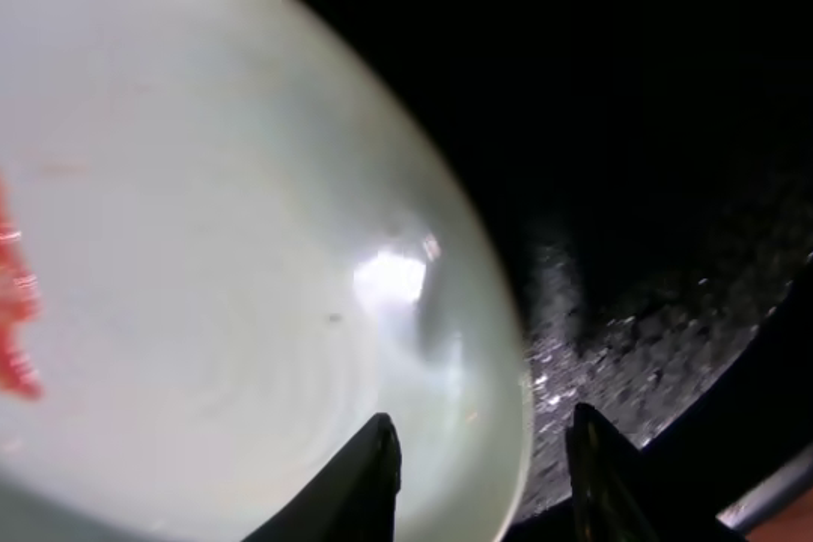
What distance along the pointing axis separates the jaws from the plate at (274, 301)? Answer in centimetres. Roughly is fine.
3 centimetres.

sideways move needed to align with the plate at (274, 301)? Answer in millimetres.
Left 46 millimetres.

